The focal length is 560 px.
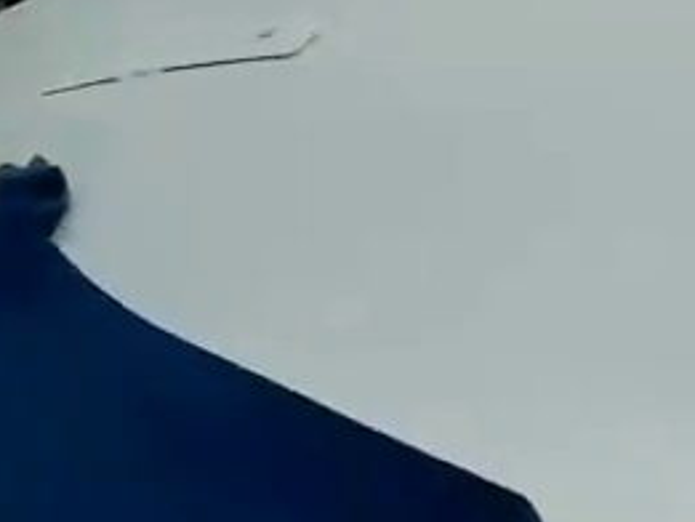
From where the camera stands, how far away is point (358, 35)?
1.219 feet

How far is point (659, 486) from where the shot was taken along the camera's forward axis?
12.4 cm

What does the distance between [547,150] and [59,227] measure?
10.33 inches

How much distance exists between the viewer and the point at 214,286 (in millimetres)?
223

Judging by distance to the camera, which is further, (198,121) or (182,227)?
(198,121)

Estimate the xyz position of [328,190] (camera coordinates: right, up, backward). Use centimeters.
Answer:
(-0.9, 3.1, -24.8)

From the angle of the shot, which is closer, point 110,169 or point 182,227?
point 182,227

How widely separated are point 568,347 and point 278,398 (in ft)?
0.30

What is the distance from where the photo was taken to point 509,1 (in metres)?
0.37

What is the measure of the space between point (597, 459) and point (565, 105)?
186mm

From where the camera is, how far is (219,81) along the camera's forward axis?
0.37 metres

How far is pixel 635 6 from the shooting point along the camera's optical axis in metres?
0.34

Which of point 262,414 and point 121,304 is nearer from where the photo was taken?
point 262,414

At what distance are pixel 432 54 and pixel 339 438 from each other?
0.25 metres

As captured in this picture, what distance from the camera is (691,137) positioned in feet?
0.73

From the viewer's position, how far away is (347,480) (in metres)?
0.14

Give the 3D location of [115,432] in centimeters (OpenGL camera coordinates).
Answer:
(-8.0, -5.3, -17.1)

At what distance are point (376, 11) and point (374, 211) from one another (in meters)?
0.24

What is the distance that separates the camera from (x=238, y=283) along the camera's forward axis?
22.0 cm

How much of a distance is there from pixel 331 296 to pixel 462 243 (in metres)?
0.05

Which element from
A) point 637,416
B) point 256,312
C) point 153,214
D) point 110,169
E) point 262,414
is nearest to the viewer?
point 637,416

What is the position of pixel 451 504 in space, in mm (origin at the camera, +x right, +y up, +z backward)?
(22, -59, -125)

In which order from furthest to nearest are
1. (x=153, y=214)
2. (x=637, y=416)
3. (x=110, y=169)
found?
1. (x=110, y=169)
2. (x=153, y=214)
3. (x=637, y=416)
